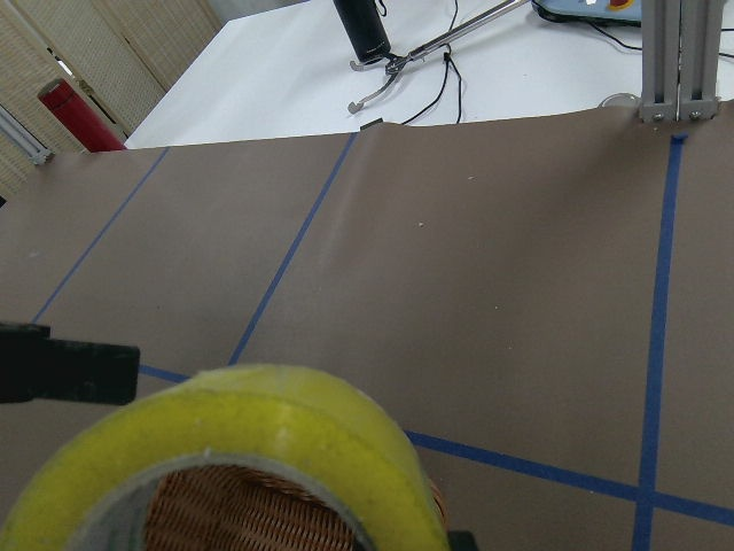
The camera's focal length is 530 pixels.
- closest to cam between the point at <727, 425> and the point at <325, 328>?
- The point at <727, 425>
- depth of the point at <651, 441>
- 0.371 metres
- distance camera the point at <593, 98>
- 0.756 metres
